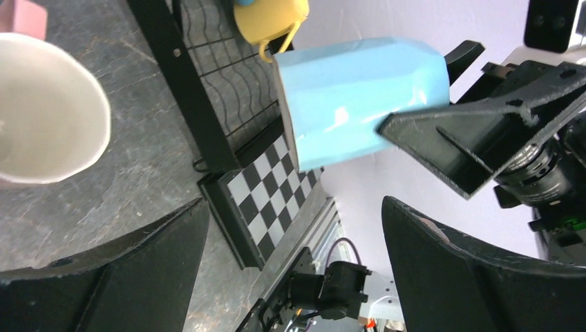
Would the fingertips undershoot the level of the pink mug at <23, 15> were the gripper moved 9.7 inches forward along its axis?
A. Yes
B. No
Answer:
B
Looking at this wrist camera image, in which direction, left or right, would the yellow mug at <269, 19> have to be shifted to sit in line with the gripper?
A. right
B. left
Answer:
A
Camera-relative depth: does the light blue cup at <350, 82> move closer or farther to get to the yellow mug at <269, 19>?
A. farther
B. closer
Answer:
A
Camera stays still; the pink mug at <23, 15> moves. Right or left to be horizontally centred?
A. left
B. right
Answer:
B
